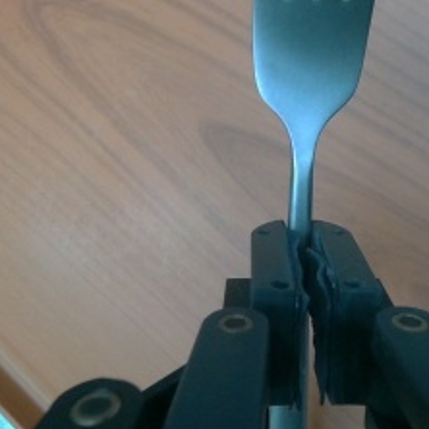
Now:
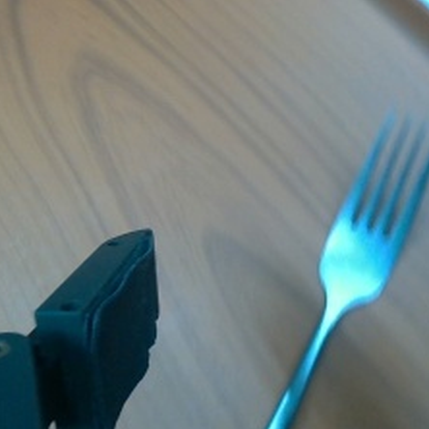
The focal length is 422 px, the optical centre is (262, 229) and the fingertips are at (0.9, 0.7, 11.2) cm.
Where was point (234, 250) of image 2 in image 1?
[233, 134]
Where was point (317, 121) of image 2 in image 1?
out of view
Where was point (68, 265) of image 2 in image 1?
[91, 194]
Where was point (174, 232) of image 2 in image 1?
[173, 136]
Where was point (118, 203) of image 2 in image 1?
[114, 125]
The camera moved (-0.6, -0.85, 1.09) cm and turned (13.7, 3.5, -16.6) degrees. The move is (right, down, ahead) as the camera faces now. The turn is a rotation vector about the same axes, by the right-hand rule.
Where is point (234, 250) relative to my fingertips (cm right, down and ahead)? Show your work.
Match in image 1: (233, 134)
Lens distortion: small
Without the rotation = (233, 134) rotated by (-13.7, -3.5, 16.6) degrees = (222, 227)
Parallax in y = 227 − 250 = -23 px
Pixels from centre = 227 − 229 = -2 px
Depth = (focal length × move down − pixels from centre × move ahead) / parallax = (422 × (-0.85) − (-2) × 1.09) / (-23) = (-358.7 − (-2.18)) / (-23) = -356.52 / (-23) = 15.5 cm
Right of the camera = (x − centre x) × depth / focal length = (234 − 262) × 15.5 / 422 = -1.0 cm
Down from the camera = (y − centre y) × depth / focal length = (250 − 229) × 15.5 / 422 = 0.8 cm
From the fingertips = (right, down, depth) − fingertips = (-1.0, 0.8, 15.5) − (0.9, 0.7, 11.2) = (-1.9, 0.1, 4.3) cm
Between the fingers? no
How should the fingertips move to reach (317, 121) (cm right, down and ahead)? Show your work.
Match in image 1: out of view, so can't triangulate
Depth ≈ 16.4 cm
Right of the camera = (x − centre x) × depth / focal length = (317 − 262) × 16.4 / 422 = 2.1 cm
Down from the camera = (y − centre y) × depth / focal length = (121 − 229) × 16.4 / 422 = -4.2 cm
From the fingertips = (right, down, depth) − fingertips = (2.1, -4.2, 16.4) − (0.9, 0.7, 11.2) = (1.2, -4.9, 5.2) cm
Between the fingers? no
